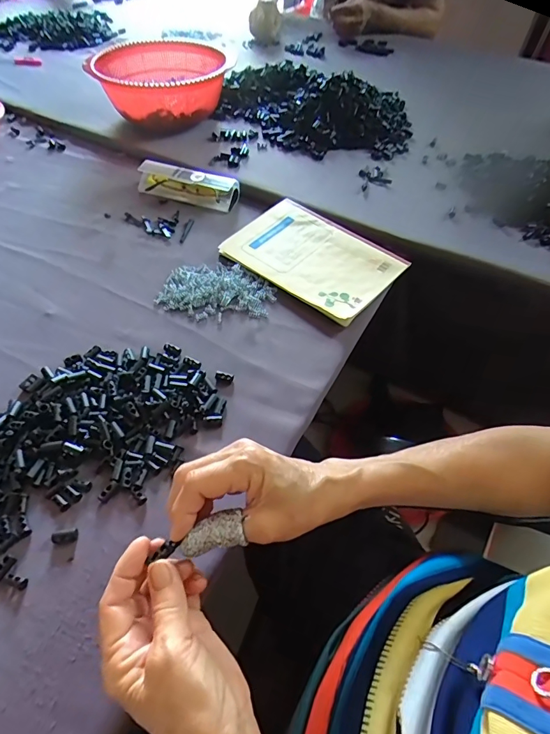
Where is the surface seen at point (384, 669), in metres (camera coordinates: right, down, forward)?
(0.072, 0.199, 0.275)

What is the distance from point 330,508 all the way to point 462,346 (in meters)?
0.478

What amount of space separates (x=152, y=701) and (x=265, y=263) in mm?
445

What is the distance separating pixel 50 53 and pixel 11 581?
48.87 inches

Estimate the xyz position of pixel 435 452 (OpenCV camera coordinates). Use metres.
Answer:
(0.130, 0.069, 0.339)

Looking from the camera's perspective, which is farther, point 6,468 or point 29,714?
point 6,468

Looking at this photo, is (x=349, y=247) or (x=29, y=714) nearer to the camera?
(x=29, y=714)

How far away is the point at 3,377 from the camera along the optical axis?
0.434 metres

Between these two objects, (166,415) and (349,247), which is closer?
(166,415)

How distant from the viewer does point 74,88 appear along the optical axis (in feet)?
2.829

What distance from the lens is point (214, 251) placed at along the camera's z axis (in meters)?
0.570

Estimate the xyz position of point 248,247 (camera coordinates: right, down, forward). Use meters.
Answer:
(-0.035, -0.159, 0.554)

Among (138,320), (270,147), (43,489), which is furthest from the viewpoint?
(270,147)

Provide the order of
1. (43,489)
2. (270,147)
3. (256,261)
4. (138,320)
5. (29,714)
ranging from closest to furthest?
(29,714) < (43,489) < (138,320) < (256,261) < (270,147)

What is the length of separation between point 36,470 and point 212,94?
0.745 meters

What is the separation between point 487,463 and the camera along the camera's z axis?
32.8cm

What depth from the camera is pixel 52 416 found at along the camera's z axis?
39.0 cm

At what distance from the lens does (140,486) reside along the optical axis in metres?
0.358

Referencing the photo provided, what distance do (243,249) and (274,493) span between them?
1.210 feet

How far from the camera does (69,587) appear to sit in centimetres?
31.5

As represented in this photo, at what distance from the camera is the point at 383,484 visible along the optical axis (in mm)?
308

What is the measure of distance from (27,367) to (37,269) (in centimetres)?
16.6

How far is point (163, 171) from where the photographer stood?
0.638 meters
